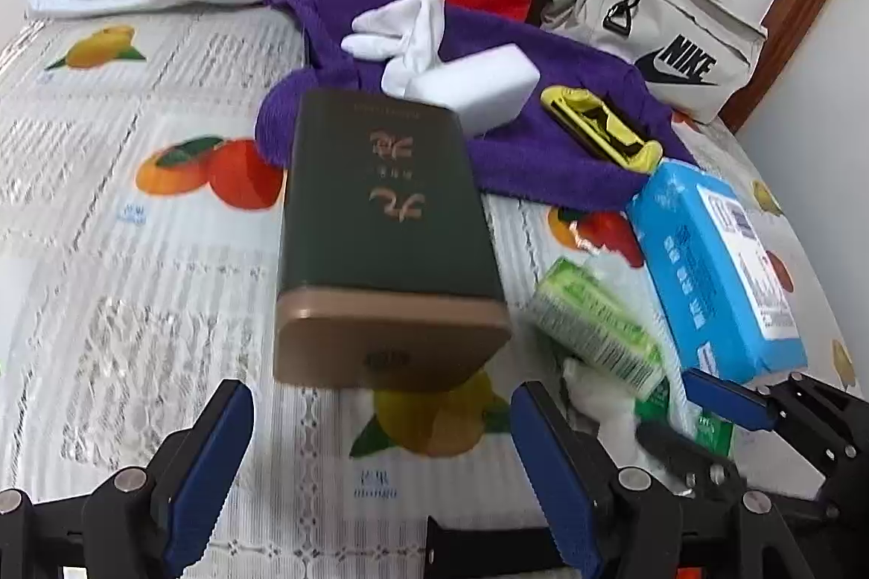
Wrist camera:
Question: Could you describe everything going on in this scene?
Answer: A dark green tin with a copper-coloured base sits between the two blue-padded fingers of a gripper, on a fruit-patterned tablecloth. Behind it are a purple towel, a white glove, a white block and a yellow and black tool, with a Nike bag at the back. On the right are a blue carton and a small green and white package.

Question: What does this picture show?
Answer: A robot gripper's view of a table with a fruit-print cloth, holding a dark tin and various household items.

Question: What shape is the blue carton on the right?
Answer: A rectangular box

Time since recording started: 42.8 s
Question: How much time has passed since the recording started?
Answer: 42.8 seconds

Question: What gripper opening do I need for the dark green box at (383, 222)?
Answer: approximately 7.7 cm

